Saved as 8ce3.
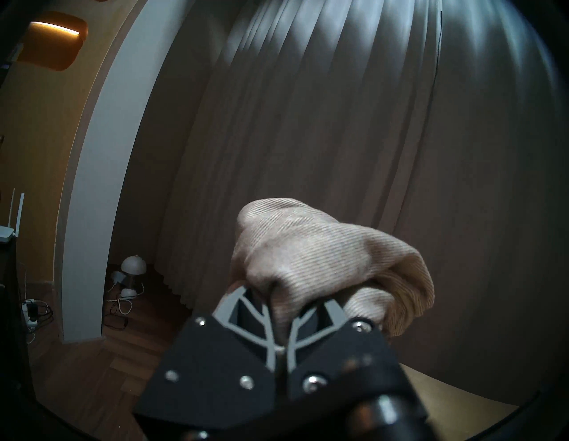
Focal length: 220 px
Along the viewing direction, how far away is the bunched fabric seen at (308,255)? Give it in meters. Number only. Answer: 0.10
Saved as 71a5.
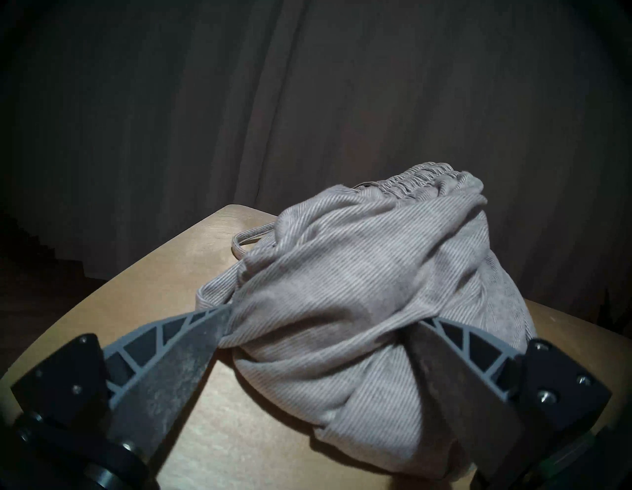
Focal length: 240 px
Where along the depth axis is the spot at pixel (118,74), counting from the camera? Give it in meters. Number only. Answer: 0.71
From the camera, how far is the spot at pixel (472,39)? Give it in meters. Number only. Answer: 0.63
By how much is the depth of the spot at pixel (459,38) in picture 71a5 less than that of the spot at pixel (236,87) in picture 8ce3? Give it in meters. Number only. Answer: 1.03
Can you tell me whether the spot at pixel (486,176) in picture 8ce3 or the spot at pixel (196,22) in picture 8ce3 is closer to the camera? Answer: spot at pixel (486,176) in picture 8ce3
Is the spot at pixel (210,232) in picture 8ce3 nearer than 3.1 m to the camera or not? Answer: Yes
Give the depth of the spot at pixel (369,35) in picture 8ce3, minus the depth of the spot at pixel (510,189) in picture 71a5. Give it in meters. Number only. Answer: 0.27
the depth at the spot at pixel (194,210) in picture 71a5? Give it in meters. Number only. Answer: 0.88
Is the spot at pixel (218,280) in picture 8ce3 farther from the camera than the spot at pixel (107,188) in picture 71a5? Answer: Yes
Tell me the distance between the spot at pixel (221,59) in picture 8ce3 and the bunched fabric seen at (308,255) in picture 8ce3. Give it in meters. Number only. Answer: 2.45
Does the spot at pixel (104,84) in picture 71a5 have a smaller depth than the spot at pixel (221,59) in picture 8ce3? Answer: Yes
